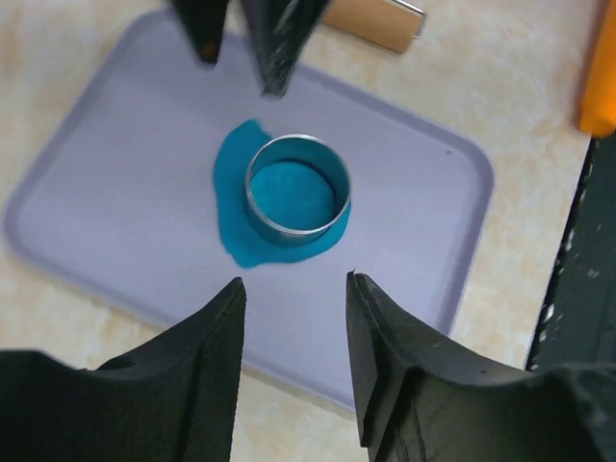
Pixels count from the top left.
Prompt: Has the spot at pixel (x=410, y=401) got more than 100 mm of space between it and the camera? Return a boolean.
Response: false

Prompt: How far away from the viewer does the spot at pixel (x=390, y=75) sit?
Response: ~351 mm

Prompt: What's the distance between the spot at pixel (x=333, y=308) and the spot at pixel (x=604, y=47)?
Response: ~333 mm

